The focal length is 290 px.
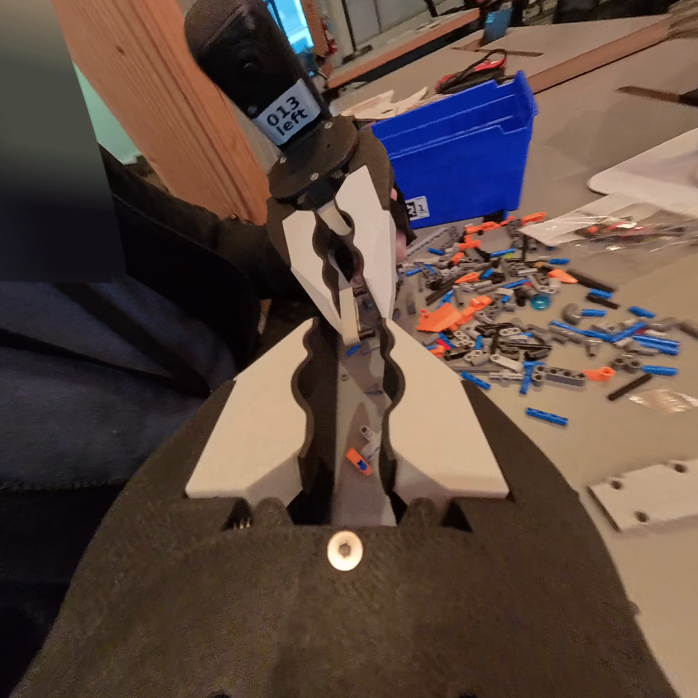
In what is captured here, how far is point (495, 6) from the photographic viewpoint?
317.0cm

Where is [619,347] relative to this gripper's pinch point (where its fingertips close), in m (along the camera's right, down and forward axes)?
(0.197, 0.013, 0.062)

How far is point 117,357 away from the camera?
0.24 metres

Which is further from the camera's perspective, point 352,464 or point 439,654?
point 352,464

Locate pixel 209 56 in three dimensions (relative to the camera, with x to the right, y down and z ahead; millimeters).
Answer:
(-70, -147, 147)

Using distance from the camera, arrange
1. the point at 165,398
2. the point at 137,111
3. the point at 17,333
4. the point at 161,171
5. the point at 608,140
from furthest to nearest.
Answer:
the point at 161,171 > the point at 137,111 > the point at 608,140 > the point at 165,398 > the point at 17,333

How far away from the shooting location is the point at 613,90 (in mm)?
505

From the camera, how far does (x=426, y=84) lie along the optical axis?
97.3cm

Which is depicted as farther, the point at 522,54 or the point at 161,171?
the point at 522,54

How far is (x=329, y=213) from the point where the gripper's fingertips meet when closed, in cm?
10.3

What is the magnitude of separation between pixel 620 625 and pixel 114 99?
34.58 inches

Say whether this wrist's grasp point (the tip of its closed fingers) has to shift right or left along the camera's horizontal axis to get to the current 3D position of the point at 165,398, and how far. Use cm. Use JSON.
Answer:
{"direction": "left", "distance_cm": 16.4}

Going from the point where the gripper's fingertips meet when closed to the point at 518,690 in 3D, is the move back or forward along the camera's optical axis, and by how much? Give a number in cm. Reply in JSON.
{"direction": "back", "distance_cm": 11.6}

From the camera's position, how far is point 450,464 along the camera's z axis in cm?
6.8

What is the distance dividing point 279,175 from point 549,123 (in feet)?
1.85

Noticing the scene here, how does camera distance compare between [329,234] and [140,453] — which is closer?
[329,234]

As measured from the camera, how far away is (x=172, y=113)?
1.878 ft

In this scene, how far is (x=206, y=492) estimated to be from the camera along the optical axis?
0.203 feet

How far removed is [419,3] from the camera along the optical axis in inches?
176.89

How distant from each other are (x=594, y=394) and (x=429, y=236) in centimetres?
26.8

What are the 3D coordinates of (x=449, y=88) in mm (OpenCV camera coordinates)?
(233, -606, 681)

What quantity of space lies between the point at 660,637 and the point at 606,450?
84mm

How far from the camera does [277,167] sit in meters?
0.22

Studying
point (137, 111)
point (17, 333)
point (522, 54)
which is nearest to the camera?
point (17, 333)

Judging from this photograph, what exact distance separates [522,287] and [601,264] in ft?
0.24

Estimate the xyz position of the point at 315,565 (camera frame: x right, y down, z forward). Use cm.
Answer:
(-0.5, 3.5, 4.8)

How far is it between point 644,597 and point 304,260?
0.24 meters
